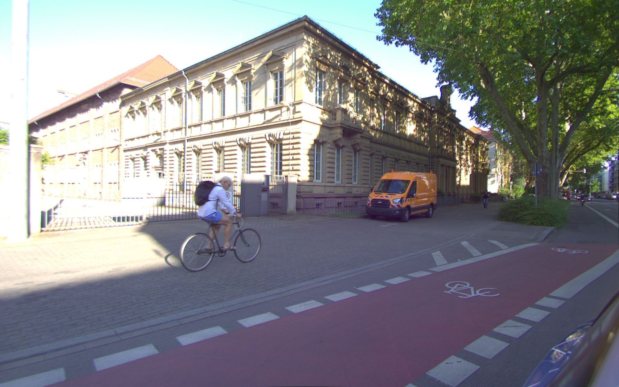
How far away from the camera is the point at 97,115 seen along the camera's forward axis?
123 ft

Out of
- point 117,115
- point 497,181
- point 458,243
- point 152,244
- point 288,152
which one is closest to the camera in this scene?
point 152,244

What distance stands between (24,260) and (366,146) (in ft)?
65.2

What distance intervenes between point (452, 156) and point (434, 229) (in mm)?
28013

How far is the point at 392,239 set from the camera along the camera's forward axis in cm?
984

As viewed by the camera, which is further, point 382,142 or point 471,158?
point 471,158

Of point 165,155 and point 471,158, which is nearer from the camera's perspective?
point 165,155

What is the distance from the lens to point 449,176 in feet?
126

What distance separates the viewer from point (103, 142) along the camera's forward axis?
3579 centimetres

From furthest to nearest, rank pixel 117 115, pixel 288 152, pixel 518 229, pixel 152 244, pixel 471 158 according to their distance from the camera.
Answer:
1. pixel 471 158
2. pixel 117 115
3. pixel 288 152
4. pixel 518 229
5. pixel 152 244

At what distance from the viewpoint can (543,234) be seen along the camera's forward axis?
1140cm

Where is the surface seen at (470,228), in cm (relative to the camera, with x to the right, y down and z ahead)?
(678, 152, 1314)

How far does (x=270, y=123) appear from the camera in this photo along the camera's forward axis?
1888 centimetres

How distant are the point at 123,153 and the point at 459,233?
3274 cm

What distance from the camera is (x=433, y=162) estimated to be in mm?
34712

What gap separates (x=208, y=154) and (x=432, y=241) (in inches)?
693

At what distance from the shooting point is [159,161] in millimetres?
28660

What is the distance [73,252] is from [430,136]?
3454 cm

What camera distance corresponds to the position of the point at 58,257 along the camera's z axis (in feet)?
21.4

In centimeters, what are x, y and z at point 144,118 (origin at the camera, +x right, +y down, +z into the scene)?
(-1535, -655, 3059)

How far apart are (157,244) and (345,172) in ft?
47.9

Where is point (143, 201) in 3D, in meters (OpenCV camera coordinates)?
(-5.84, 0.40, 11.58)
